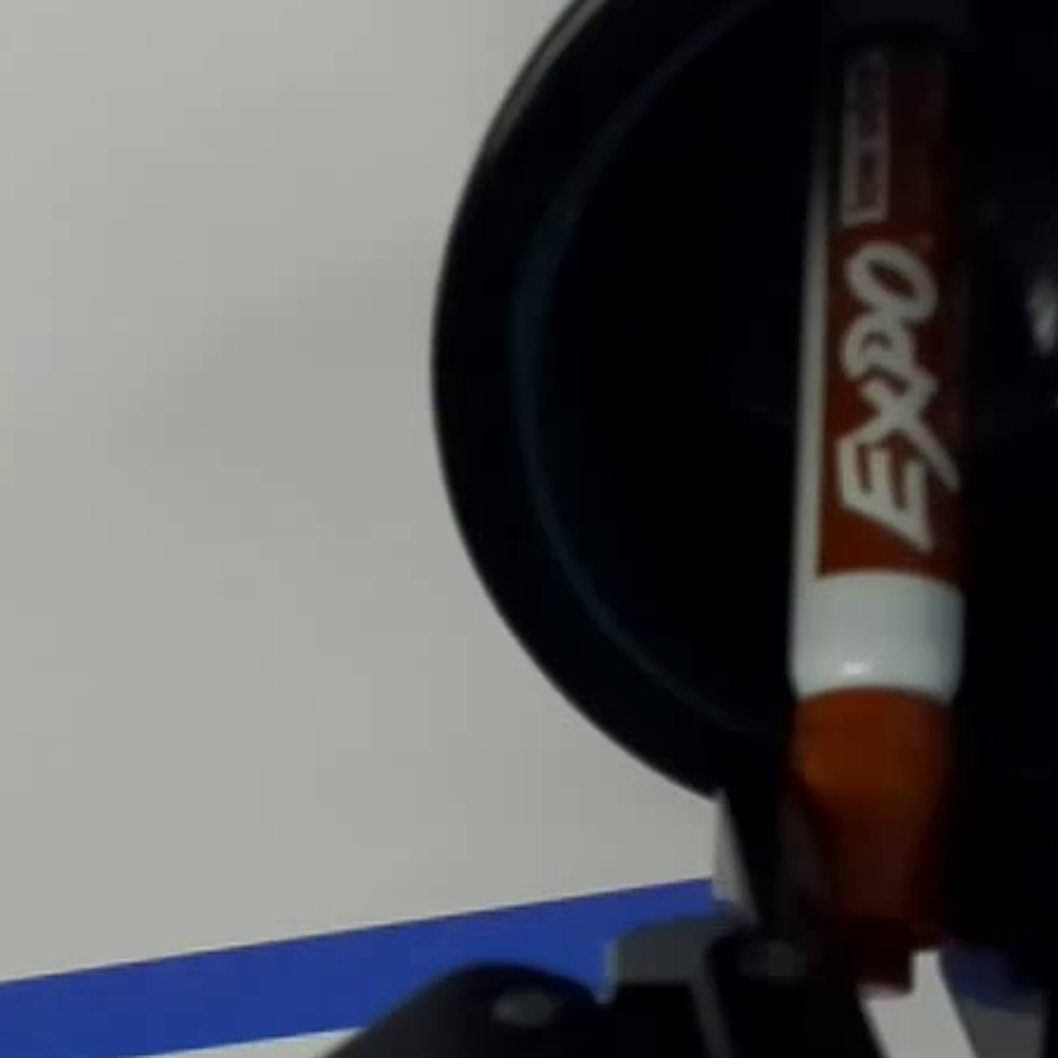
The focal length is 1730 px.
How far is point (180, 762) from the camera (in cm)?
30.5
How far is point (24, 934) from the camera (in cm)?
33.1
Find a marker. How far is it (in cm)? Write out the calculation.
Location: (882, 241)
Opposite edges: (800, 476), (963, 482)
Size in pixels = √((963 - 800)² + (482 - 476)²) = 163 px
True size ≈ 1.5 cm
Depth = focal length · true size / size in pixels = 1730 · 1.5 / 163 = 15.9 cm
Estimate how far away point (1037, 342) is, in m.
0.201
